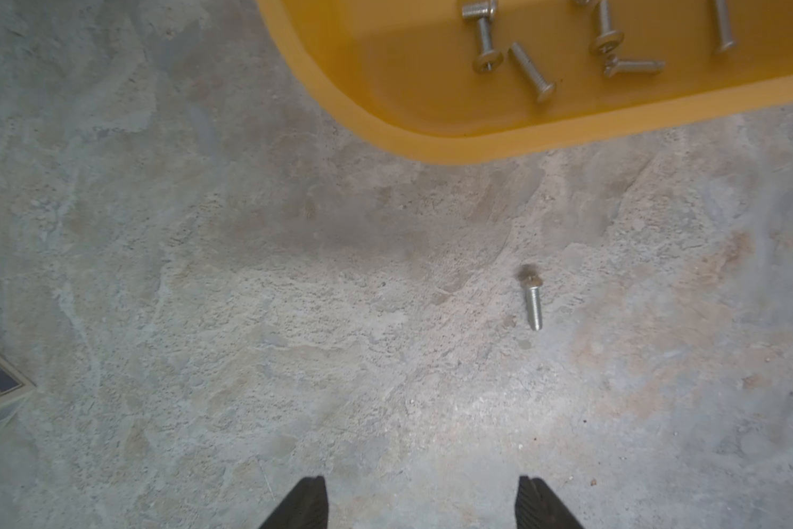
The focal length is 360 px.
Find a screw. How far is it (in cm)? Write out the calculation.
Location: (546, 88)
Opposite edges: (517, 42), (548, 97)
Apparent size = sqrt((548 - 517)**2 + (97 - 42)**2) = 63 px
True size ~ 2.3 cm
Depth = focal length * true size / apparent size = 360 * 2.3 / 63 = 13.1 cm
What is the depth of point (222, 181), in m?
0.15
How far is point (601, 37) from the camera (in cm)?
13.2
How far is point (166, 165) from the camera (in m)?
0.15
